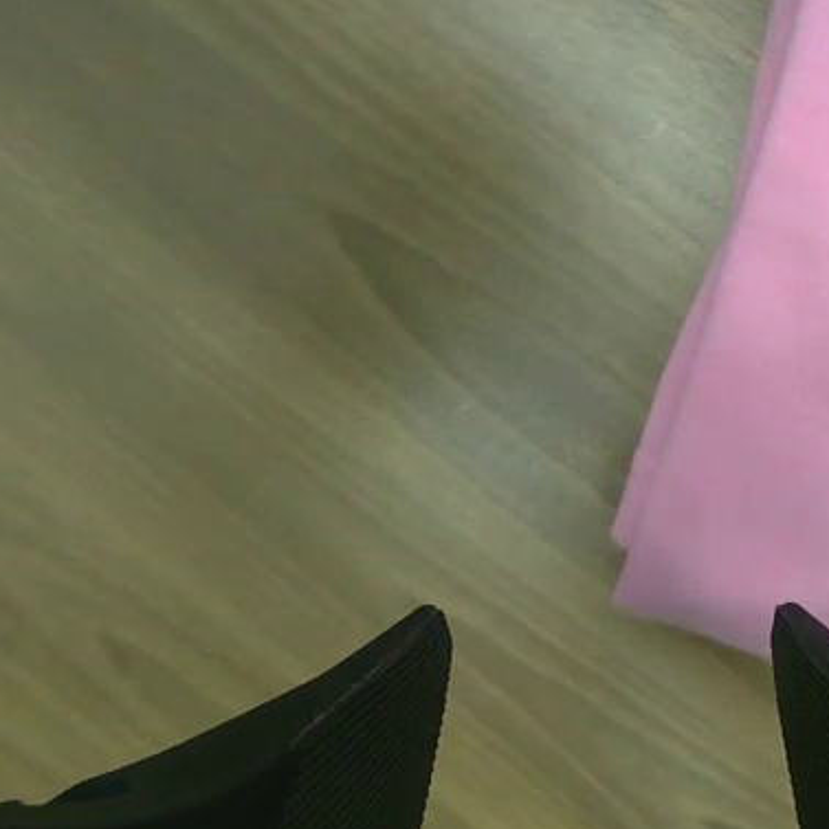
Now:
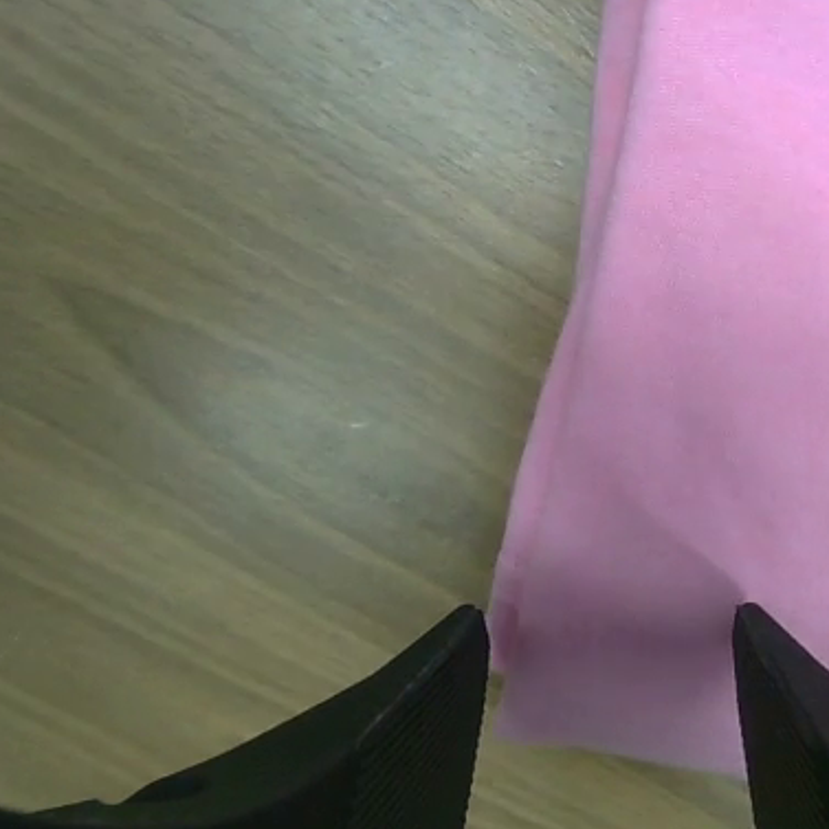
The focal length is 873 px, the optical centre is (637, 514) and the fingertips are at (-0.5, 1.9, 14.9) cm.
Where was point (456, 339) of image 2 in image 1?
[625, 280]
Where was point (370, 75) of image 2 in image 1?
[582, 66]
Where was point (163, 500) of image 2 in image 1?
[383, 387]
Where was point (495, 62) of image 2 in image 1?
[679, 59]
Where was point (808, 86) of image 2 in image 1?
out of view
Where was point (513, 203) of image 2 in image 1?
[681, 172]
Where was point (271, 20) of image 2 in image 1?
[515, 24]
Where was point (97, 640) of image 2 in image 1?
[315, 497]
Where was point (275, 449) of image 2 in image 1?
[474, 357]
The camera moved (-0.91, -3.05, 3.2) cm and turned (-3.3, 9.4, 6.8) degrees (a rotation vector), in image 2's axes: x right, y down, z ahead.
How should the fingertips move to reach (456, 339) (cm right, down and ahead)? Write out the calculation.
Match in image 1: (625, 280)
Lens distortion: small
With the camera's turn undone = (625, 280) rotated by (3.3, -9.4, -6.8) degrees = (447, 232)
Disparity in y = 232 − 339 = -107 px
Pixels from centre = 232 − 514 = -282 px
Depth = (focal length × move down − pixels from centre × move ahead) ÷ disparity = (873 × (-3.05) − (-282) × 3.2) ÷ (-107) = (-2662.65 − (-902.4)) ÷ (-107) = -1760.25 ÷ (-107) = 16.5 cm
Right of the camera = (x − centre x) × depth ÷ focal length = (456 − 637) × 16.5 ÷ 873 = -3.4 cm
Down from the camera = (y − centre y) × depth ÷ focal length = (339 − 514) × 16.5 ÷ 873 = -3.3 cm
From the fingertips = (right, down, depth) − fingertips = (-3.4, -3.3, 16.5) − (-0.5, 1.9, 14.9) = (-2.9, -5.2, 1.6) cm
If I closed now, would that point be between the fingertips? no
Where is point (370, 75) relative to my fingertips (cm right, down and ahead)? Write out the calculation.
Match in image 1: (582, 66)
Lens distortion: small
With the camera's turn undone = (582, 66) rotated by (3.3, -9.4, -6.8) degrees = (372, 5)
Disparity in y = 5 − 75 = -70 px
Pixels from centre = 5 − 514 = -509 px
Depth = (focal length × move down − pixels from centre × move ahead) ÷ disparity = (873 × (-3.05) − (-509) × 3.2) ÷ (-70) = (-2662.65 − (-1628.8)) ÷ (-70) = -1033.85 ÷ (-70) = 14.8 cm
Right of the camera ≈ -4.6 cm
Down from the camera ≈ -7.6 cm
From the fingertips = (right, down, depth) − fingertips = (-4.6, -7.6, 14.8) − (-0.5, 1.9, 14.9) = (-4.1, -9.5, -0.1) cm
If I closed now, would that point be between the fingertips? no
